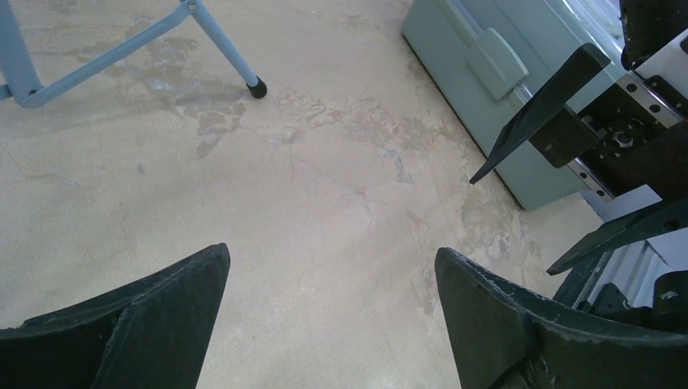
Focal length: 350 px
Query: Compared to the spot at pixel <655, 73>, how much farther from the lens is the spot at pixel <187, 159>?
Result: Roughly 4.6 inches.
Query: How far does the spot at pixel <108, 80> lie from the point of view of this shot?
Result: Roughly 13.8 inches.
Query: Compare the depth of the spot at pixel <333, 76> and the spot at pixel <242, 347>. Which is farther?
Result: The spot at pixel <333, 76>.
